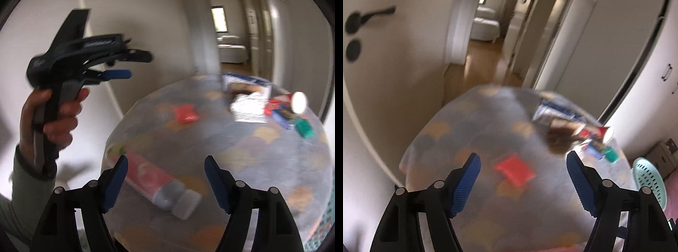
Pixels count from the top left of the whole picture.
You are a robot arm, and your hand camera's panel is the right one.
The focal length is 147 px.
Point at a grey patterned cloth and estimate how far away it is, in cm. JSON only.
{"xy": [477, 131], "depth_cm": 29.5}
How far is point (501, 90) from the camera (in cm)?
42.0
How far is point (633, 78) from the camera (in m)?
0.56
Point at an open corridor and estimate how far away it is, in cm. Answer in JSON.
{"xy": [486, 54], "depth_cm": 263.5}
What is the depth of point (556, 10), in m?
0.91
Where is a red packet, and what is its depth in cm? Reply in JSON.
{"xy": [514, 170], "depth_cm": 25.8}
